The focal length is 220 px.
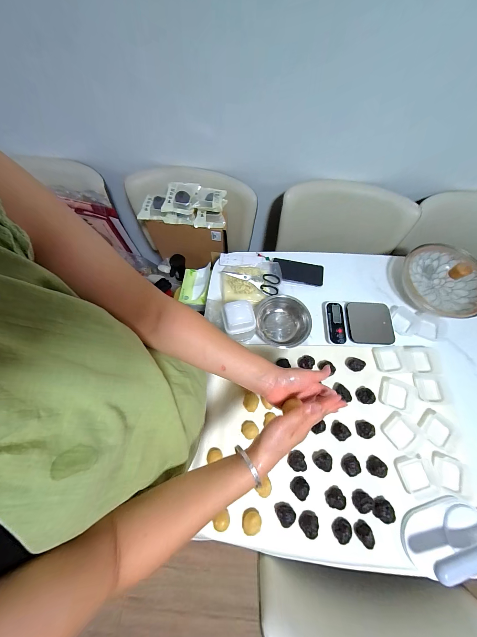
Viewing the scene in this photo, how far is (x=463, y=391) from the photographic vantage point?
584 mm

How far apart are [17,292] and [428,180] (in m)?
1.05

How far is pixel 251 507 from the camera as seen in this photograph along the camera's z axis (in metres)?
0.50

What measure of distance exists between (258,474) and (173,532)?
0.12 meters

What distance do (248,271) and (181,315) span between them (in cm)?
36.4

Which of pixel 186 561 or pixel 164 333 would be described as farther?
pixel 186 561

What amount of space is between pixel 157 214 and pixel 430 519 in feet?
3.34

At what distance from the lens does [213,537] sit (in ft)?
1.56

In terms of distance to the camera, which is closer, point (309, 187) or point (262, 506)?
point (262, 506)

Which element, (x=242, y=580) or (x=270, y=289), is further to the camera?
(x=242, y=580)

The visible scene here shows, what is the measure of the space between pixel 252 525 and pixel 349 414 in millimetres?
331

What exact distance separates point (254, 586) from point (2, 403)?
1.40 meters

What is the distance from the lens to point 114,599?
3.157 ft

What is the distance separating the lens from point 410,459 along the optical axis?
20.71 inches

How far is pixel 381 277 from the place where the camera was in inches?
27.29

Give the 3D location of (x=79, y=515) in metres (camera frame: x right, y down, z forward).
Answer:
(-0.151, 0.187, 0.212)

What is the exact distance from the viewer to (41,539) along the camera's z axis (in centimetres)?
19.3

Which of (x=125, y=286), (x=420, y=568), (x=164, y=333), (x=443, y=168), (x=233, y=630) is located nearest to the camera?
(x=125, y=286)

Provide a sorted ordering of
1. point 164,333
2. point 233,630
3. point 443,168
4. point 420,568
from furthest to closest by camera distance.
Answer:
point 233,630
point 443,168
point 420,568
point 164,333

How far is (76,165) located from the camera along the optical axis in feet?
2.37

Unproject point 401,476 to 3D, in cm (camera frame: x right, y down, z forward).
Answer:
(38.2, 37.0, 52.1)

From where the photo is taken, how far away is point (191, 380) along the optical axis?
1.334ft

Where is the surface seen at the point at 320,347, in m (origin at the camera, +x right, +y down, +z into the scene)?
(0.231, 0.081, 0.626)
